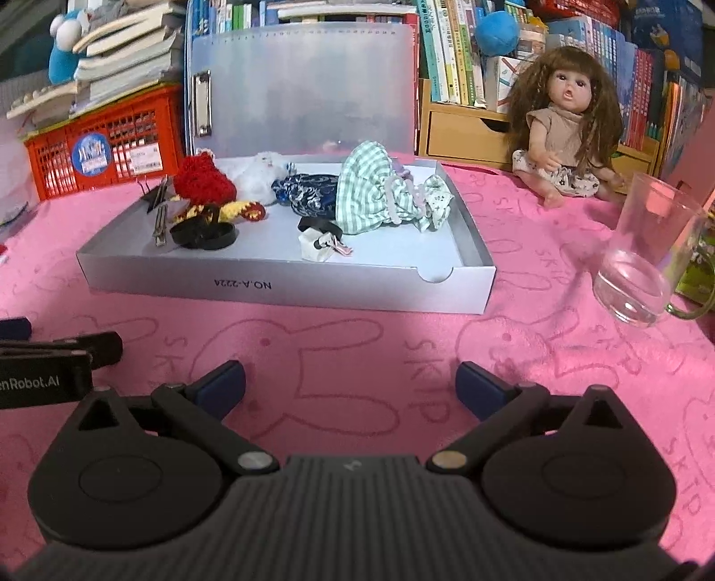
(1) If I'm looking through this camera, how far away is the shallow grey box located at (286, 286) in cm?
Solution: 18.9
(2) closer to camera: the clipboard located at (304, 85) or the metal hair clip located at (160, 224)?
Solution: metal hair clip
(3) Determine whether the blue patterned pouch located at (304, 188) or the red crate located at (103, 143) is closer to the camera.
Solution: blue patterned pouch
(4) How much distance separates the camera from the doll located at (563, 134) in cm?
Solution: 36.2
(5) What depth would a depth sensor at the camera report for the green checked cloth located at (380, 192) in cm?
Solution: 25.4
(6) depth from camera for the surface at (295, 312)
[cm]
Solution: 19.6
